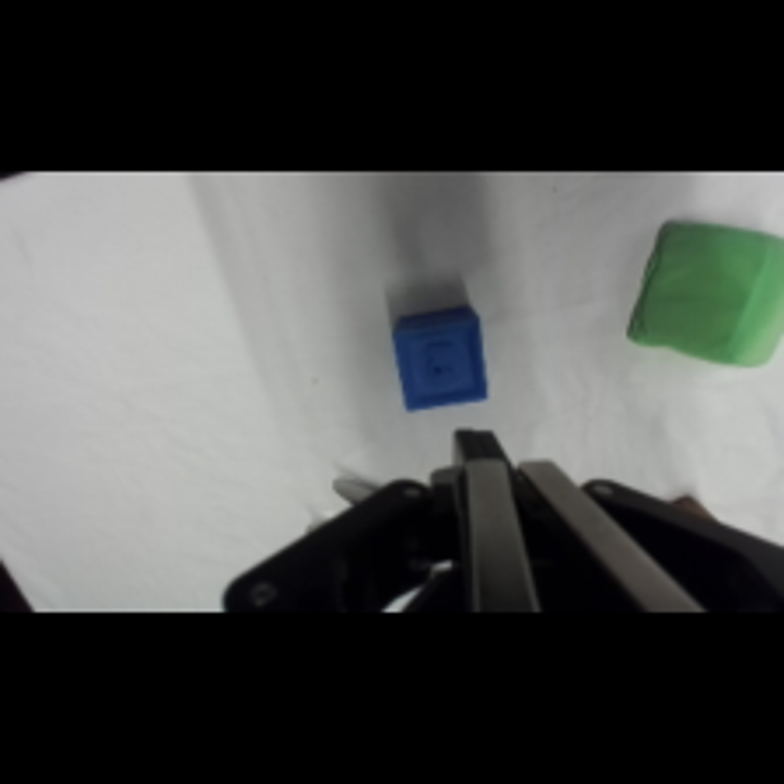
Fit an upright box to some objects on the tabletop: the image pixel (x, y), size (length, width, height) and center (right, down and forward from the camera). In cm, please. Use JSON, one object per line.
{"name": "blue cube", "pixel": [439, 355], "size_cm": [5.8, 5.5, 5.0], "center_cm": [3.2, -2.6, 29.4]}

